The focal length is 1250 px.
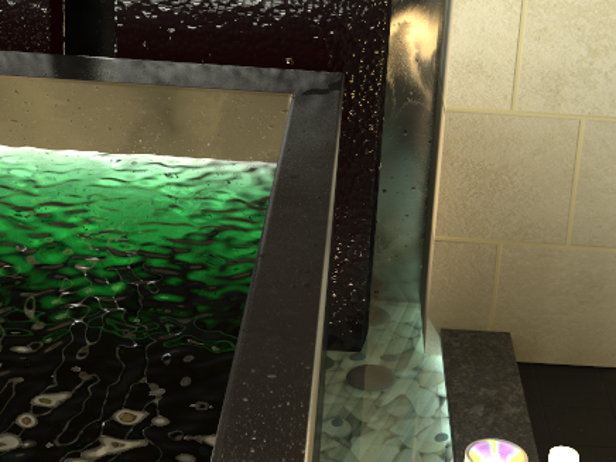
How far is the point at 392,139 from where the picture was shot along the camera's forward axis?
10.1ft

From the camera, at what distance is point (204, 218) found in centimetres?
202

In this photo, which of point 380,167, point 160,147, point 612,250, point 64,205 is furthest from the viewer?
point 380,167

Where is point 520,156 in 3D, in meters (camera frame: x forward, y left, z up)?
(2.77, -0.47, 0.17)

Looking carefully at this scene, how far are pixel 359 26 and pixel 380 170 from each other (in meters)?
0.52

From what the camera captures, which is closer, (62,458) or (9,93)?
(62,458)

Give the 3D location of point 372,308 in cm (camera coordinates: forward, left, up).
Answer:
(317, -16, -19)

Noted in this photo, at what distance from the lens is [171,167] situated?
2234 millimetres

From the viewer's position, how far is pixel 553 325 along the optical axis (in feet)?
9.59

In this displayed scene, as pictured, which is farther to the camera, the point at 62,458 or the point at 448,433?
the point at 448,433

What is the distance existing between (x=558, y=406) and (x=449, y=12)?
909 mm

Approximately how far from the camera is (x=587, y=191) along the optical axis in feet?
9.16

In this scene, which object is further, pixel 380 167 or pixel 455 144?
pixel 380 167

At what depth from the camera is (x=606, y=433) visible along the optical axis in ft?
8.85

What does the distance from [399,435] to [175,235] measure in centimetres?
88

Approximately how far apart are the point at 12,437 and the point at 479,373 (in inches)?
59.0

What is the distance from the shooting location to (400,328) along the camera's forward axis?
10.1 feet

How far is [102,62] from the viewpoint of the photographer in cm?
243

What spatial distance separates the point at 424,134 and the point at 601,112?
19.9 inches

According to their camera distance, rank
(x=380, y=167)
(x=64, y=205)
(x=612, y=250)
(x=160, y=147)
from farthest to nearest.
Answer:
1. (x=380, y=167)
2. (x=612, y=250)
3. (x=160, y=147)
4. (x=64, y=205)

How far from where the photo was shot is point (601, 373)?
2.94 m

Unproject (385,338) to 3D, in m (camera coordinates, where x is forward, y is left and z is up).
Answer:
(3.03, -0.19, -0.25)

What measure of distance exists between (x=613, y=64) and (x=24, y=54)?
48.7 inches
